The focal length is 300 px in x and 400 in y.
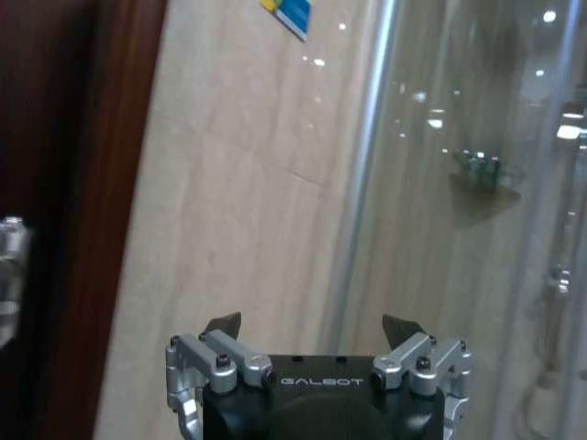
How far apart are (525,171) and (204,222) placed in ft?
1.854

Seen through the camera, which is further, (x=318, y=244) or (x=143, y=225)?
(x=318, y=244)

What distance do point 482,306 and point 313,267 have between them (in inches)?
13.64

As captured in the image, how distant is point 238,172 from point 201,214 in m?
0.090

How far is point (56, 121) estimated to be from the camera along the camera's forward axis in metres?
0.438

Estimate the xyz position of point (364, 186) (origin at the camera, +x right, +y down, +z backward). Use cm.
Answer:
(16.6, -6.9, -75.1)

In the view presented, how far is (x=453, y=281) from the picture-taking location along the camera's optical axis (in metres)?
0.584

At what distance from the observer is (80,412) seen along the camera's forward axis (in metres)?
0.402

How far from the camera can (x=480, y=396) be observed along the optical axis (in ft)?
1.717

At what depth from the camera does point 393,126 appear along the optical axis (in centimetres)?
73.3

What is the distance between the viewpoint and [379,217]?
28.67 inches

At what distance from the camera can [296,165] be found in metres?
0.639

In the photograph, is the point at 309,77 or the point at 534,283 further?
the point at 309,77

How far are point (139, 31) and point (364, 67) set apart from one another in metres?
0.525

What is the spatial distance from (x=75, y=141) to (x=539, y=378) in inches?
30.08

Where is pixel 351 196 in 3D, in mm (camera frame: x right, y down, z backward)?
(134, -50, -754)

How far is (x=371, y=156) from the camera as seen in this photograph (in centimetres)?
75.0

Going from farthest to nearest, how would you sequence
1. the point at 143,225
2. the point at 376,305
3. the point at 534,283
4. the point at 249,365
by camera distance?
the point at 376,305
the point at 534,283
the point at 143,225
the point at 249,365

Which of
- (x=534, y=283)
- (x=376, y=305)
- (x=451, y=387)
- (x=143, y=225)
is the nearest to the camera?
(x=451, y=387)

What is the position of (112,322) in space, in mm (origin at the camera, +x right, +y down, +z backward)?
(-262, 104, -416)

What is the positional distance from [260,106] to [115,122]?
0.811 feet

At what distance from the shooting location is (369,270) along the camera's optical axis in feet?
2.379

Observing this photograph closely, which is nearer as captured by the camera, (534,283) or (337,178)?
(534,283)
